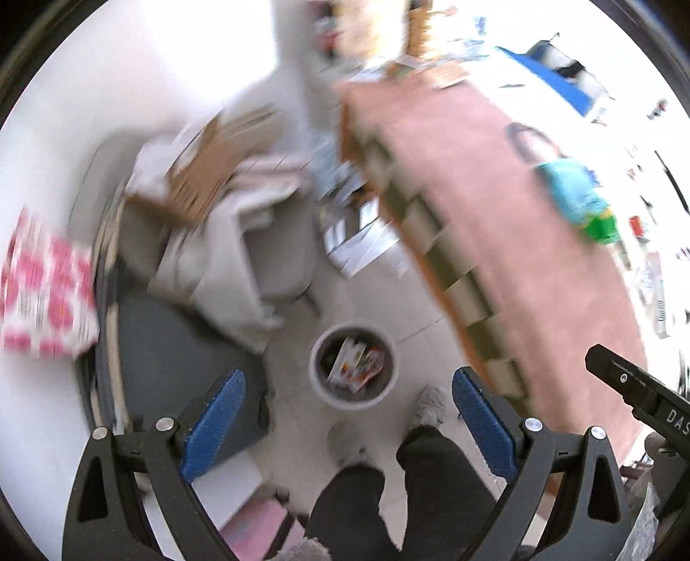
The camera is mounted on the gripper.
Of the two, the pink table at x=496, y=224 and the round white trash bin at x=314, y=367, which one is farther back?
That would be the round white trash bin.
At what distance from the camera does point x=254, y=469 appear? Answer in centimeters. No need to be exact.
Somewhere near 81cm.
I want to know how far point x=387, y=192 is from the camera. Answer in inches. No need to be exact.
18in or so.
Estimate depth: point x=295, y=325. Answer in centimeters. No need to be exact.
100cm or so.
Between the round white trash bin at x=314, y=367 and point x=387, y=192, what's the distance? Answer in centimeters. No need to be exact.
About 50cm apart.
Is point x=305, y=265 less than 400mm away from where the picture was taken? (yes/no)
No
